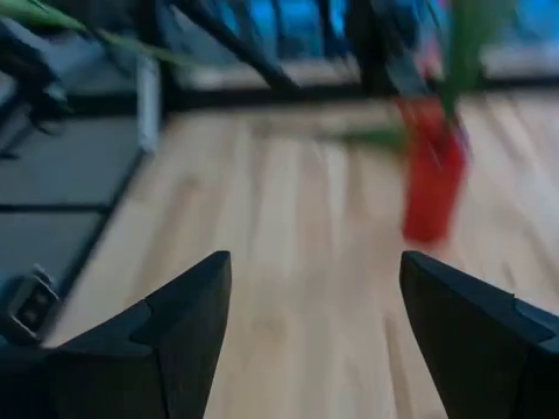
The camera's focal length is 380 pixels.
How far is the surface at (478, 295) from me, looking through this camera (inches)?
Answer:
Around 2.9 in
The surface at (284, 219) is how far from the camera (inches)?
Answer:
Around 17.7 in
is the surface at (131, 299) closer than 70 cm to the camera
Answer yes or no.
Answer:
Yes
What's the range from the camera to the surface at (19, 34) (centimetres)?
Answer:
Around 60.8 cm
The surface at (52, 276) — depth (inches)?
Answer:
Around 16.3 in
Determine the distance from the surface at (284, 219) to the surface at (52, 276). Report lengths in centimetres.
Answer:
Around 26.4 cm
